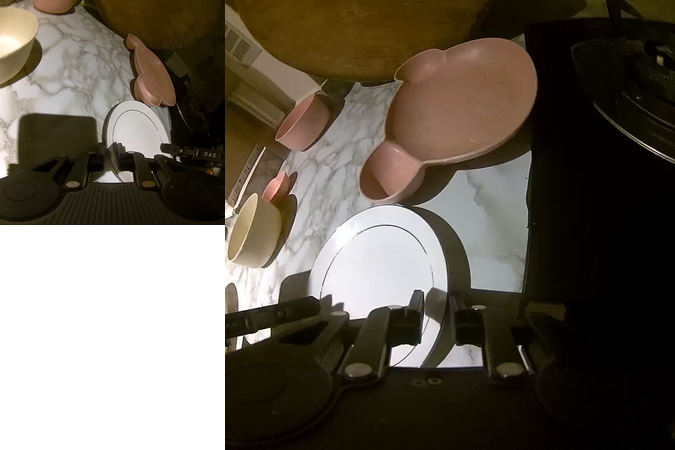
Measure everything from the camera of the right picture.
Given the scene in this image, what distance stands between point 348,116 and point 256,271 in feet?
0.966

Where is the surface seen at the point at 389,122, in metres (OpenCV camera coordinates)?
(-0.060, -0.103, 0.241)

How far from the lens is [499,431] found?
0.036 metres

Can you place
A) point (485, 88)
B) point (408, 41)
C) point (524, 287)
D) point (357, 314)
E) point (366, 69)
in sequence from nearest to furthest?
point (524, 287)
point (357, 314)
point (485, 88)
point (408, 41)
point (366, 69)

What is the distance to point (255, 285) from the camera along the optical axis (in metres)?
0.310

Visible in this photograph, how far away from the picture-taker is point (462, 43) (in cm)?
25.7

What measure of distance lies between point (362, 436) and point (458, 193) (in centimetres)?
18.7

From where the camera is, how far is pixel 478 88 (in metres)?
0.253

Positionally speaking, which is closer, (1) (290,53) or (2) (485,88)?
(2) (485,88)

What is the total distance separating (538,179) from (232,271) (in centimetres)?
56.7

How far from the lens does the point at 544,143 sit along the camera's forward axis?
18.5 centimetres

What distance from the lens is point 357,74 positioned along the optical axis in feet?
1.118

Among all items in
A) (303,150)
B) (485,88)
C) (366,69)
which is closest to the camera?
(485,88)

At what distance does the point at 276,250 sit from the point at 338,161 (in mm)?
159

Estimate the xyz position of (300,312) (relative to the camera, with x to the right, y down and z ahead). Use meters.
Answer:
(-0.130, 0.076, 0.191)

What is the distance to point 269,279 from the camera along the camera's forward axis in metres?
0.292

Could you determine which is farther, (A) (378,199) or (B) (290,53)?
(B) (290,53)

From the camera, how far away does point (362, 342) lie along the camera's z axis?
0.225ft

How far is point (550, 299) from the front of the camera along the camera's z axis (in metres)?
0.136

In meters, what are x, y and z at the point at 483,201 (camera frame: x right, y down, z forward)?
(0.026, -0.018, 0.194)

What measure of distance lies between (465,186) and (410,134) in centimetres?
8.5

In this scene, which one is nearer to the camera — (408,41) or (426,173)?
(426,173)

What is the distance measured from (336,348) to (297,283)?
24.2cm
